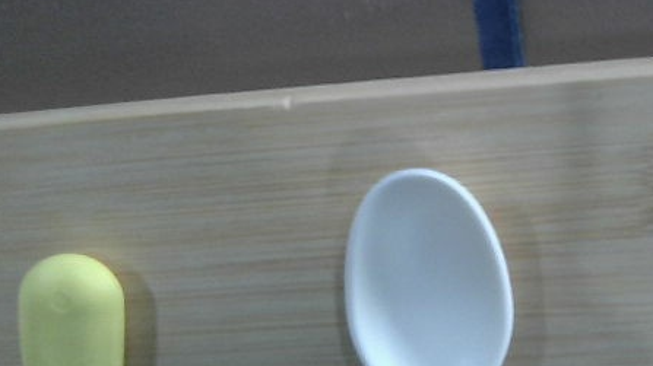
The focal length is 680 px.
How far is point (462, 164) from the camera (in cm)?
13.7
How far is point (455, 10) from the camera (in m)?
0.148
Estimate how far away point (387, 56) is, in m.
0.150
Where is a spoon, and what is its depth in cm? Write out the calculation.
Location: (428, 285)
Edges: (349, 327), (512, 327)
Size in pixels = 512 − 349 = 163 px
Physical size ≈ 3.3 cm
Distance from the camera = focal length × physical size ÷ size in pixels = 680 × 3.3 ÷ 163 = 13.8 cm
